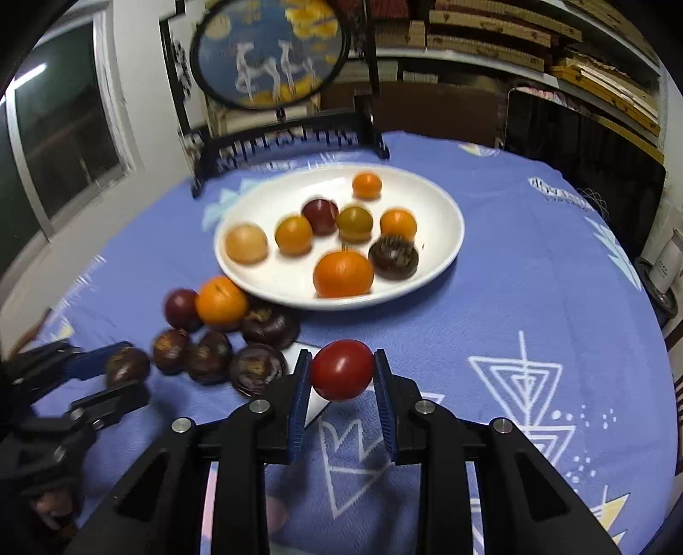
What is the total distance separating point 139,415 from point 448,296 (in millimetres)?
281

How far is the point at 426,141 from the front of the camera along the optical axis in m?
0.54

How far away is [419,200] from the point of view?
295 mm

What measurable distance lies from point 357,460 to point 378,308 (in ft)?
0.39

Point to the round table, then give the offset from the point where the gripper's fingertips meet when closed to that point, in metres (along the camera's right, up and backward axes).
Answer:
(533, 278), offset (0.191, 0.049, -0.087)

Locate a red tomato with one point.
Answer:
[341,371]

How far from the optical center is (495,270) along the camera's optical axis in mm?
230

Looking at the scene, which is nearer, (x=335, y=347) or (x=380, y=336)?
(x=335, y=347)

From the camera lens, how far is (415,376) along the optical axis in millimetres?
168

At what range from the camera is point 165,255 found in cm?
29.7

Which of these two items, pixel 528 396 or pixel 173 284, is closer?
pixel 528 396

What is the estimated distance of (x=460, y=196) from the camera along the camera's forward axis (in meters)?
0.34

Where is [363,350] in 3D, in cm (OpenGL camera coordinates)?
(0.9, -2.7, -11.8)

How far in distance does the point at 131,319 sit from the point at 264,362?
7.62 inches

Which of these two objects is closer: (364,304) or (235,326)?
(364,304)

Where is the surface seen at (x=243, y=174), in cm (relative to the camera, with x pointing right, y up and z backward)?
(-20.2, 23.2, -46.3)

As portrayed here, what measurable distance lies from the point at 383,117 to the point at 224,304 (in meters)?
1.18

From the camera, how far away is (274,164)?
484 mm

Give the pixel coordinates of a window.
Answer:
(64,127)

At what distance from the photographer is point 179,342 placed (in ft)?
0.59
